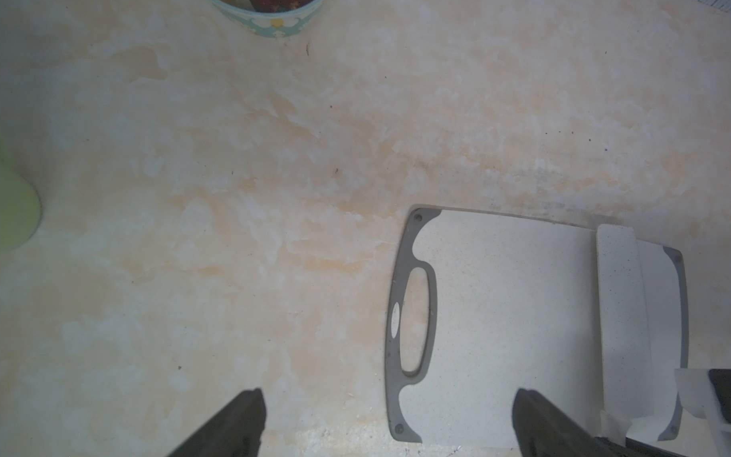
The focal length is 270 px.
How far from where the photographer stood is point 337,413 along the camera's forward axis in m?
0.221

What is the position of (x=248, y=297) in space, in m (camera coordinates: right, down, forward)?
(-0.094, 0.053, 0.220)

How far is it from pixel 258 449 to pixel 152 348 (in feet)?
0.568

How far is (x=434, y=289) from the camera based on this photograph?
243 mm

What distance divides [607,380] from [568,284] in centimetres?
8.5

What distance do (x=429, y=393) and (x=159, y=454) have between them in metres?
0.216

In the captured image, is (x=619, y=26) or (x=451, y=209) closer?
(x=451, y=209)

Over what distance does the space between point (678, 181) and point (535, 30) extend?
23.6 centimetres

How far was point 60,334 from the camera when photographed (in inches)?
7.87

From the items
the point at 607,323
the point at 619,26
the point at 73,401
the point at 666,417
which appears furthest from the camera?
the point at 619,26

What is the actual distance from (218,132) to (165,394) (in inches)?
7.68

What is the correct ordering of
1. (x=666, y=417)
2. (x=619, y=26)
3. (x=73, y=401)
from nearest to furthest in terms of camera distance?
(x=73, y=401)
(x=666, y=417)
(x=619, y=26)

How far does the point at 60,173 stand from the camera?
0.210 metres

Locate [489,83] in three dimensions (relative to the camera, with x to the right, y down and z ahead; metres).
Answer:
(0.126, -0.137, 0.272)

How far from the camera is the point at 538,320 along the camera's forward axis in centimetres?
25.5

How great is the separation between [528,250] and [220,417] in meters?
0.278

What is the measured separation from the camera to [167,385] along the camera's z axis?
206 millimetres

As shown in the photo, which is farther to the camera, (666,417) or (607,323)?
(666,417)

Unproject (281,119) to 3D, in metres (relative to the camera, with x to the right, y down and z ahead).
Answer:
(-0.071, -0.087, 0.237)

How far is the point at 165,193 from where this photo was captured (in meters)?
0.219

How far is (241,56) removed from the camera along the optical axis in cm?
23.7

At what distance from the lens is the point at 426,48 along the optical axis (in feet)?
0.868

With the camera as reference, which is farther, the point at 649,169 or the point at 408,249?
the point at 649,169
